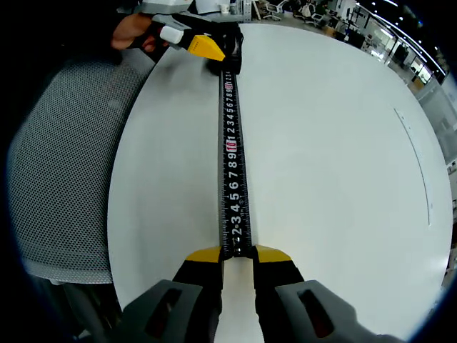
Prompt: the depth at the tape measure @ (233, 204), in centimeters?
Response: It's roughly 12.1 centimetres from the lens.

Prompt: The tape measure @ (233, 204) — how wide is it in reality, in centimeters?
Response: Approximately 2.3 centimetres.

